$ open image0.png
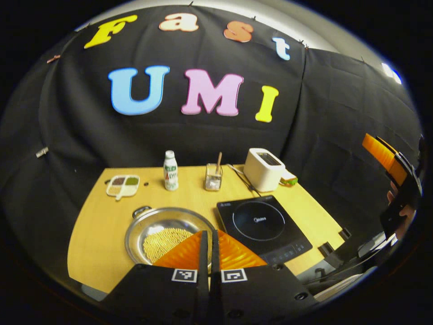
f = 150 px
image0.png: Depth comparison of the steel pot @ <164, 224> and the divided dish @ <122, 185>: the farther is the divided dish.
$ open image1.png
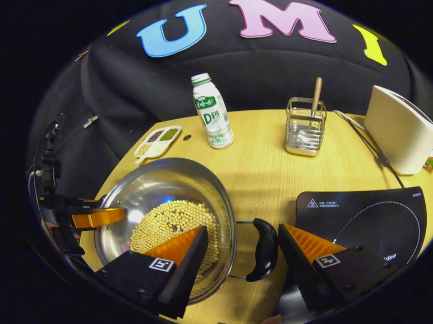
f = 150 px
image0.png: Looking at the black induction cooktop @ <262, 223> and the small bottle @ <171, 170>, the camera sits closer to the black induction cooktop.
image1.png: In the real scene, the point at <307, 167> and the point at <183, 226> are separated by 26 centimetres, point to point.
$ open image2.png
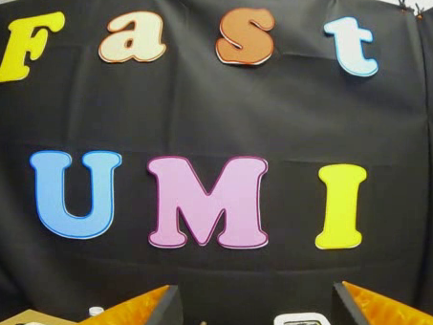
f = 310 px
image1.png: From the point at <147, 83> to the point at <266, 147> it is 61 centimetres.
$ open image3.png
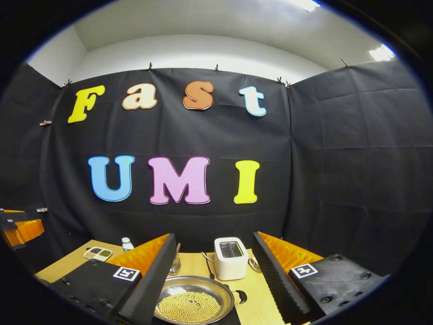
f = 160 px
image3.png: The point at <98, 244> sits 65 centimetres from the camera.
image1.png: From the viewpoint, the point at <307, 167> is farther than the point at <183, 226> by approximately 4 centimetres.
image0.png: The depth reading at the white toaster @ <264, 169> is 63 centimetres.
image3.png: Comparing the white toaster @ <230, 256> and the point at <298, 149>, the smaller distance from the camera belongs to the white toaster @ <230, 256>.
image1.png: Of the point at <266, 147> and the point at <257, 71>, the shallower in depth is the point at <266, 147>.
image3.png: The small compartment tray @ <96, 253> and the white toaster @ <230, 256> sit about 76 centimetres from each other.
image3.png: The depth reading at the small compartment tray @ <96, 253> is 53 centimetres.
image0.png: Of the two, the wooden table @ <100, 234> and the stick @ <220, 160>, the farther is the stick.
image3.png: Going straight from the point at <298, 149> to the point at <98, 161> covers 140 centimetres.
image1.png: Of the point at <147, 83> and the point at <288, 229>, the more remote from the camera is the point at <147, 83>.
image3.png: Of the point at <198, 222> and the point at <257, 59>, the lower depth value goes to the point at <198, 222>.
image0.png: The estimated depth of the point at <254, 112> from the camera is 89 centimetres.
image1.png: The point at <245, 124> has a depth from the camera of 43 centimetres.
